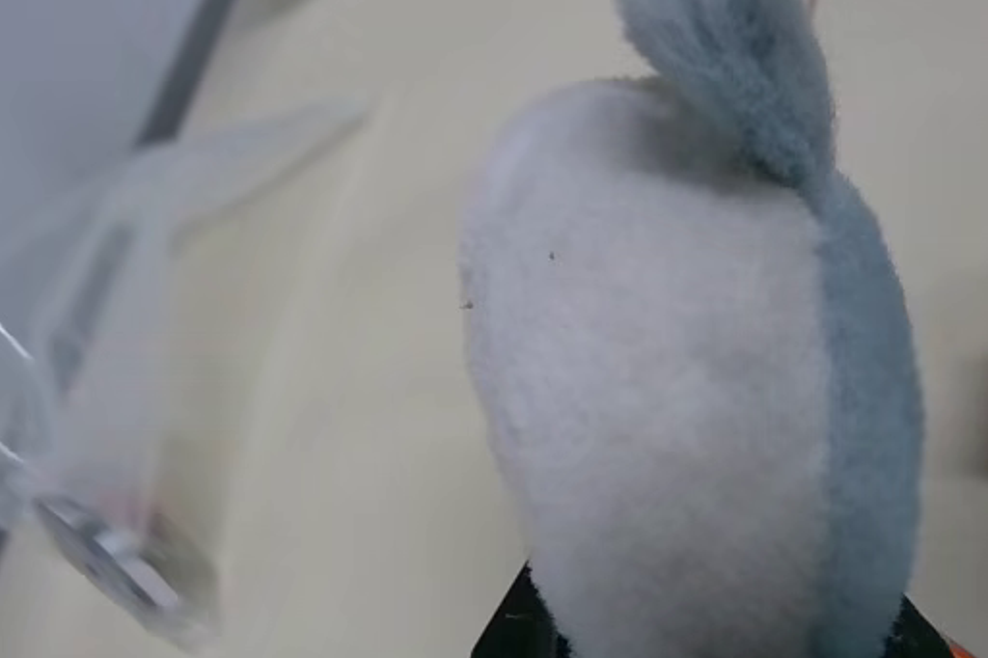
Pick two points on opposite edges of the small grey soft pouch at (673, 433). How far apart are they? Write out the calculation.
Actual size ≈ 3.4 cm
Endpoints: (505, 479), (914, 369)
Apparent size = √((914 − 505)² + (479 − 369)²) = 424 px
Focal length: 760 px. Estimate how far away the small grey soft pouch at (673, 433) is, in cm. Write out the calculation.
Distance = focal length × actual size / apparent size = 760 × 3.4 / 424 = 6.1 cm
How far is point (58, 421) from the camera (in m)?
0.281
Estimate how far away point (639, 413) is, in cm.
5.9
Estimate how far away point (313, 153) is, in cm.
29.5
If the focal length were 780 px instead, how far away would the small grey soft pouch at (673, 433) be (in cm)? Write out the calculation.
Distance = focal length × actual size / apparent size = 780 × 3.4 / 424 = 6.3 cm
